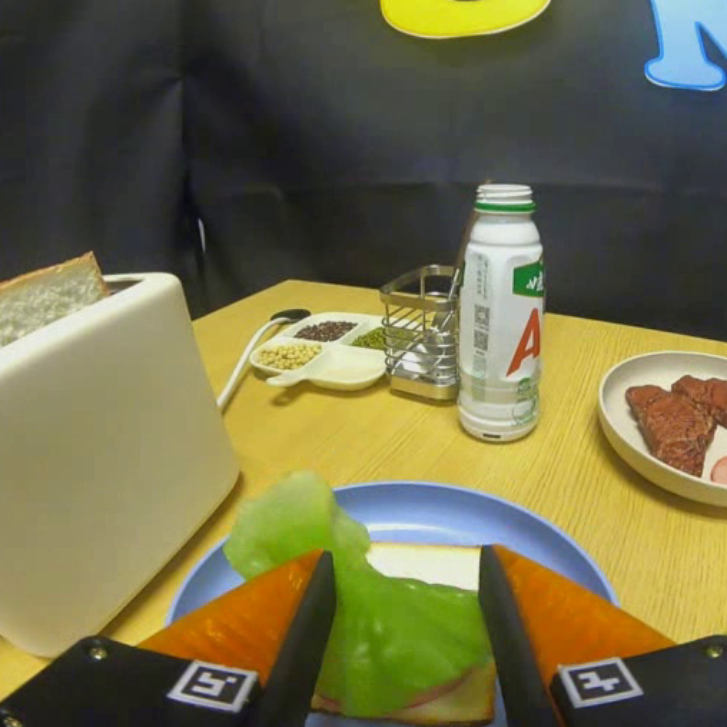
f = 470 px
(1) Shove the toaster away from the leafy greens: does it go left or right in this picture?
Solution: Left.
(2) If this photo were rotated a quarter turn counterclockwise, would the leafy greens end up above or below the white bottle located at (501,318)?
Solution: Below.
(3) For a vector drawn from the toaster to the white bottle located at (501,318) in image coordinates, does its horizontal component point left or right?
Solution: Right.
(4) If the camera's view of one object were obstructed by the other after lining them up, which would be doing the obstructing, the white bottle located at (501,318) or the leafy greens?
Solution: The leafy greens.
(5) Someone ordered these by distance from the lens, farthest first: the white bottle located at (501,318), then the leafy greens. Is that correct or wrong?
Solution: Correct.
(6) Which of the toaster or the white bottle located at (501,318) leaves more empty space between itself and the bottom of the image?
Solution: The white bottle.
